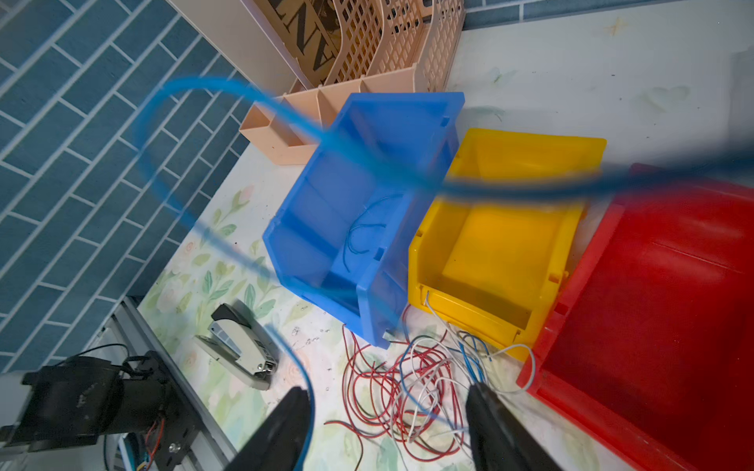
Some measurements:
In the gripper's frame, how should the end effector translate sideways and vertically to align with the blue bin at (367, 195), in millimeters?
22 millimeters to the left, then 29 millimeters down

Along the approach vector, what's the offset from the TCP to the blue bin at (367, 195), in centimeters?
32.3 centimeters

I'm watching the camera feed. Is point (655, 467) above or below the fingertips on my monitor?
below

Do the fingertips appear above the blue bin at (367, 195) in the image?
no

